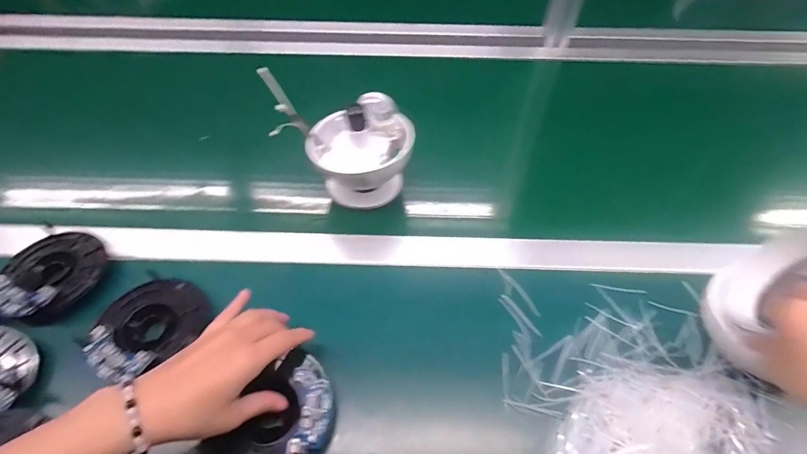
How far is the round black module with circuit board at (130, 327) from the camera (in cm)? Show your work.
Opposite edges: (89, 365), (202, 291)
Actual size ≈ 12.8 cm
Apparent size = √((202 - 89)² + (365 - 291)²) = 135 px
Focal length ≈ 390 px
Distance from the camera = focal length × actual size / apparent size = 390 × 12.8 / 135 = 37.0 cm
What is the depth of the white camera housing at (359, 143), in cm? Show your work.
Opposite edges: (324, 182), (414, 126)
Actual size ≈ 12.8 cm
Apparent size = √((414 - 324)² + (182 - 126)²) = 106 px
Distance from the camera = focal length × actual size / apparent size = 390 × 12.8 / 106 = 47.1 cm
